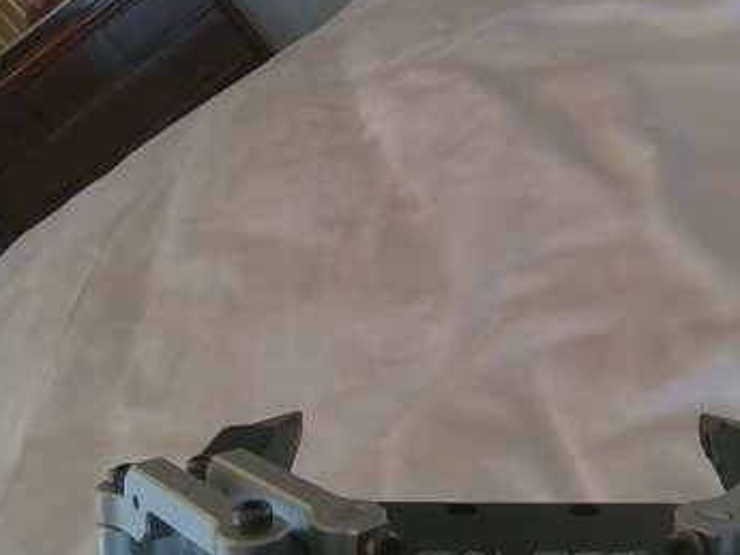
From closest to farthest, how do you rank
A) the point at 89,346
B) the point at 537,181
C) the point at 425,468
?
1. the point at 425,468
2. the point at 537,181
3. the point at 89,346

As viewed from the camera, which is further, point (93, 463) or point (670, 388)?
point (93, 463)

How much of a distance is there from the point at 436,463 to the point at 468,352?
2.82 inches

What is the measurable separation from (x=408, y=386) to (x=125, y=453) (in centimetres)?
24.0

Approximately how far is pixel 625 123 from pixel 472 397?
20.2 cm

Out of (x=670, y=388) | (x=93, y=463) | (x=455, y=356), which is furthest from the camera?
(x=93, y=463)

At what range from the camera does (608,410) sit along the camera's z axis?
34.8 cm

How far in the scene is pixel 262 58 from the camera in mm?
2943

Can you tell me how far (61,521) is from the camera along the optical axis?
58.2cm

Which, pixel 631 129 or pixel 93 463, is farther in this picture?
pixel 93 463

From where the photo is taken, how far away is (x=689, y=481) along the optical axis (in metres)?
0.29

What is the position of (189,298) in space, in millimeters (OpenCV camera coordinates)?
(-155, 18, 756)

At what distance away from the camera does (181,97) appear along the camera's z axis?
295.3 centimetres

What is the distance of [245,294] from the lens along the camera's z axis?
0.68 metres

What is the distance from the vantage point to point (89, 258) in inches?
43.21

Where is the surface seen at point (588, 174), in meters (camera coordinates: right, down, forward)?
(0.129, -0.060, 0.481)

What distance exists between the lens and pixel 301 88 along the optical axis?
1.12m

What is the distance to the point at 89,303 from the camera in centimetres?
93.0

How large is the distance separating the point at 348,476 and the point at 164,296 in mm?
422

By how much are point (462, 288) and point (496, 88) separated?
21.2cm

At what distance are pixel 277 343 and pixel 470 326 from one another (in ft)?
0.55

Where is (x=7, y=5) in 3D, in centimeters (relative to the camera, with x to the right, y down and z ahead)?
(-130.8, -99.4, 315.7)

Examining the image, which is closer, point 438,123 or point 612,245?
point 612,245
